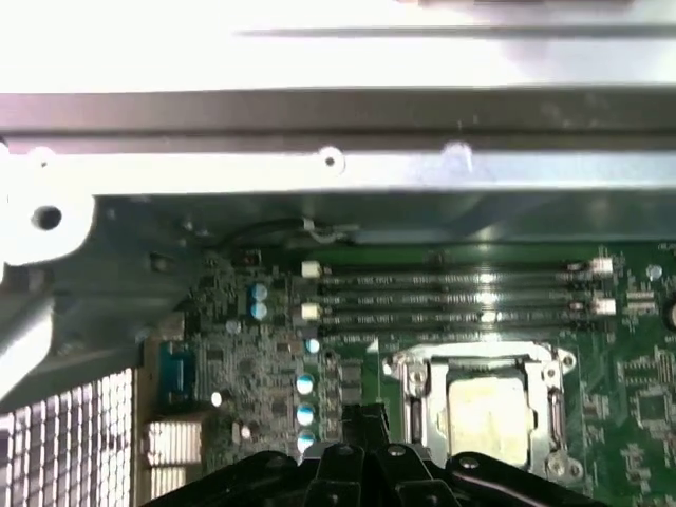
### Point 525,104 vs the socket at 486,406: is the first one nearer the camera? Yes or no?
Yes.

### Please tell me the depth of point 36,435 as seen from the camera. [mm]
Somewhere near 120 mm.

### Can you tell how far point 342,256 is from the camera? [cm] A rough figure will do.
22 cm from the camera.

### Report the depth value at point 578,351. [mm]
I'd say 225 mm.

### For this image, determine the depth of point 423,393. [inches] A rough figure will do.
About 8 in.

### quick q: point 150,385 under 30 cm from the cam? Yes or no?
Yes.

